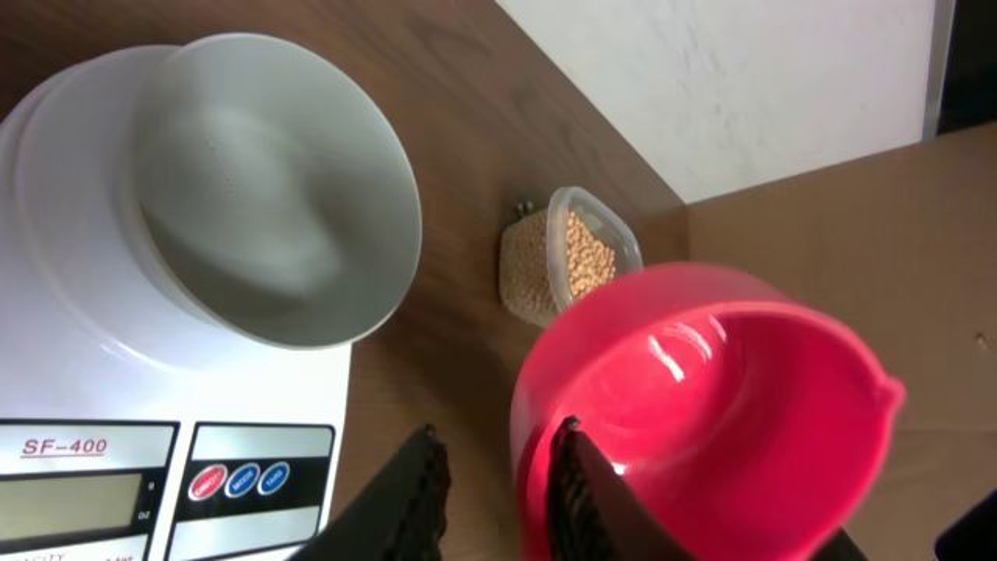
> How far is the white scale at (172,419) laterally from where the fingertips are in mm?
left 129
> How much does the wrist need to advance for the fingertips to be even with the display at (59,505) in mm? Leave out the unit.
47
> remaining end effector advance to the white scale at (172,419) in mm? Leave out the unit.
81
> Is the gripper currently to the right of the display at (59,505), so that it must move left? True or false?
true
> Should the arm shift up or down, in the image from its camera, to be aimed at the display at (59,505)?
down
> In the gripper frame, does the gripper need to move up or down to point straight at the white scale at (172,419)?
down
